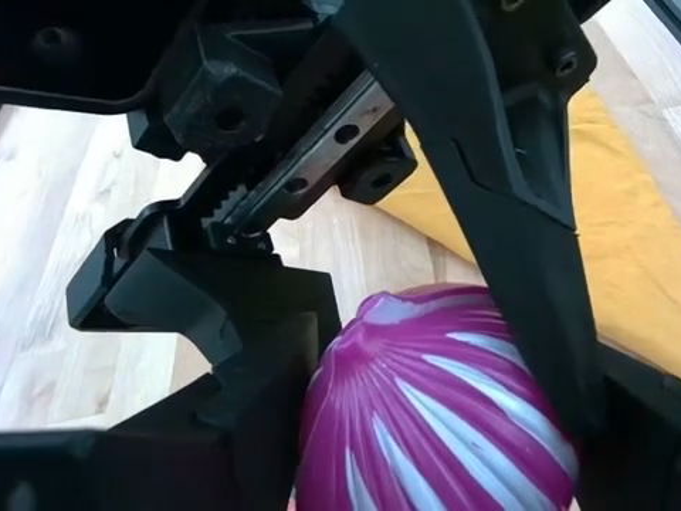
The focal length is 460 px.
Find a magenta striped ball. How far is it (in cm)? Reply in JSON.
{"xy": [433, 435], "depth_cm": 7.1}
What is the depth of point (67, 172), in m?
0.460
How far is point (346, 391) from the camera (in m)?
0.080
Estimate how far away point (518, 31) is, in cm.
8.8
